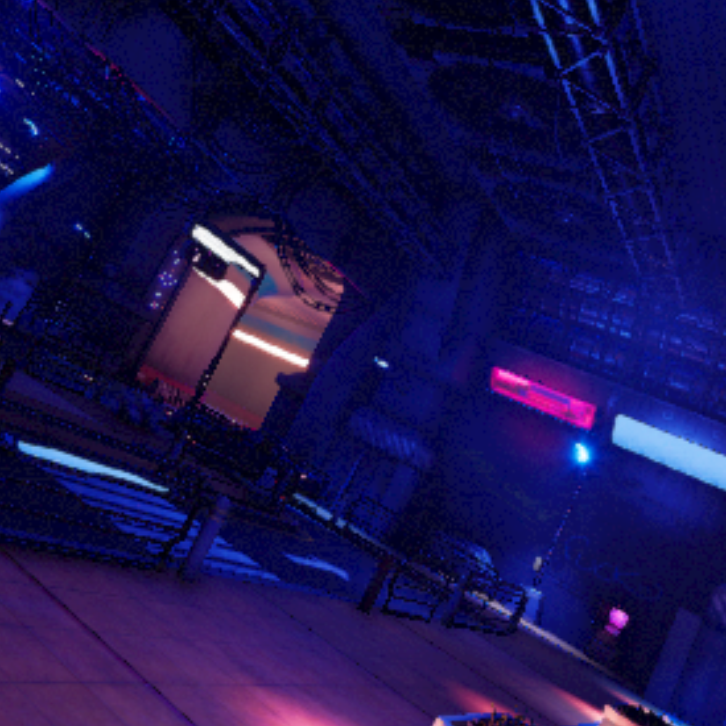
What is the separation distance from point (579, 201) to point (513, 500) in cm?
1247

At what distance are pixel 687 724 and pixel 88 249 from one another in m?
34.1

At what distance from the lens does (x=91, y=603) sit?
25.2ft

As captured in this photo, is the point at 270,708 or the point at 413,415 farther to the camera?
the point at 413,415

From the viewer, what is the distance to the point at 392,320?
35.8 m

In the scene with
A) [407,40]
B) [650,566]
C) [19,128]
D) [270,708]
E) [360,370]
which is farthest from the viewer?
[19,128]

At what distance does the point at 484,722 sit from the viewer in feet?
25.9

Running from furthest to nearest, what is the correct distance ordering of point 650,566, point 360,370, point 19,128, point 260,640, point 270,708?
1. point 19,128
2. point 360,370
3. point 650,566
4. point 260,640
5. point 270,708

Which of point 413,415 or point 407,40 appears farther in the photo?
point 413,415

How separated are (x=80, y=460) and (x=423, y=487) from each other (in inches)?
787

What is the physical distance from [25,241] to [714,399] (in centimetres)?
3161

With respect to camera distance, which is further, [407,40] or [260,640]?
[407,40]

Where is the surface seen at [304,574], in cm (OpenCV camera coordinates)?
(-126, 396, 1708)

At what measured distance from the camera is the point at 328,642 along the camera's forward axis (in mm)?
11562

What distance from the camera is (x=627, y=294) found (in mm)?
31419

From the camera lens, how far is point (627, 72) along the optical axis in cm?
1556

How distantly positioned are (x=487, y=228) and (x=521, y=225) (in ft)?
10.4

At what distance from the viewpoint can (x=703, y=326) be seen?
3038 cm

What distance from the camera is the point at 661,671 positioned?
89.7 ft

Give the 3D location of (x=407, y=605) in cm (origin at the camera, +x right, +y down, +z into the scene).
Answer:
(81, 538, 2077)

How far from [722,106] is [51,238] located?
33.7 m

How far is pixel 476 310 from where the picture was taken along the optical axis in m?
32.7

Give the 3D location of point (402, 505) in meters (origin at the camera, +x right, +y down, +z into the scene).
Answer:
(1.13, 4.86, 31.88)
